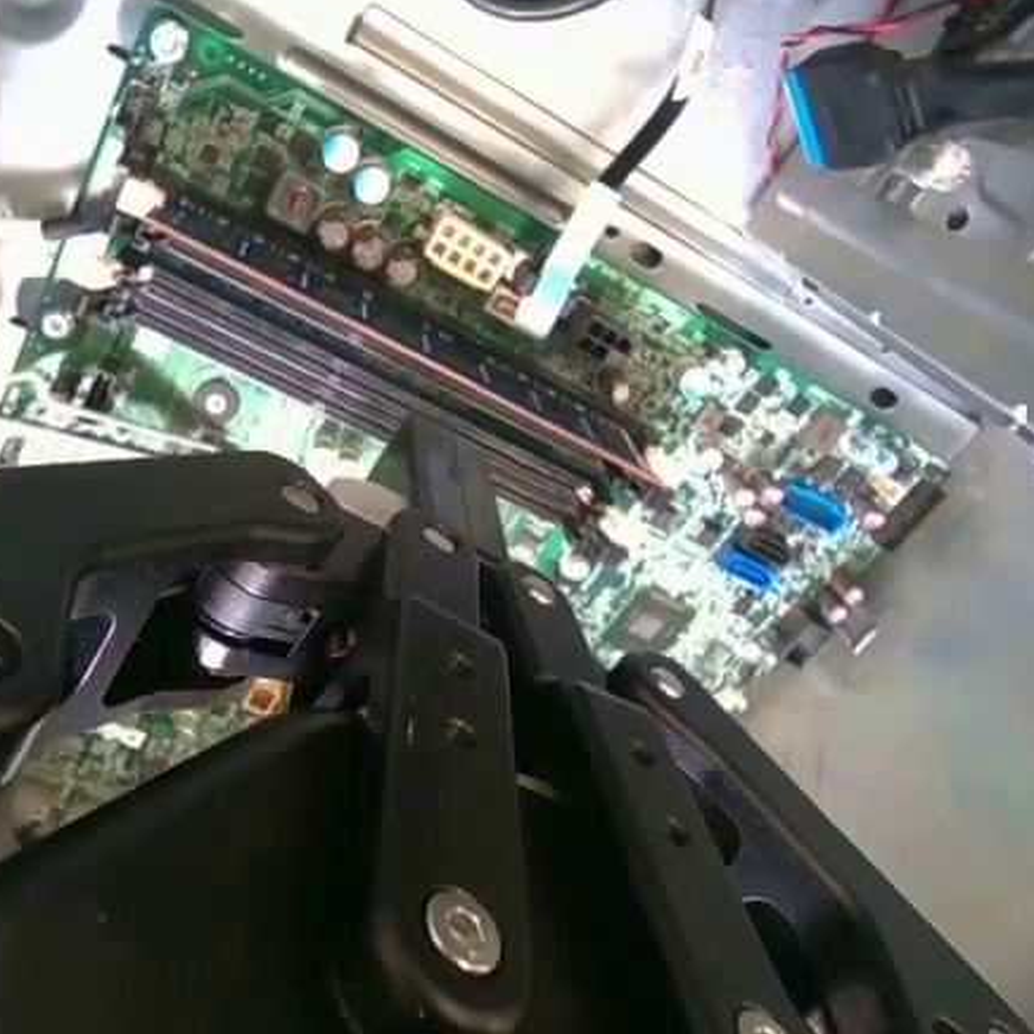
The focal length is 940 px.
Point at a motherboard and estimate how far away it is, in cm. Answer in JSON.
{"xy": [297, 285], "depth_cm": 20.4}
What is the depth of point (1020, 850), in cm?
21.4
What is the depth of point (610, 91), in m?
0.227
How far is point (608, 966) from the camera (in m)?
0.072
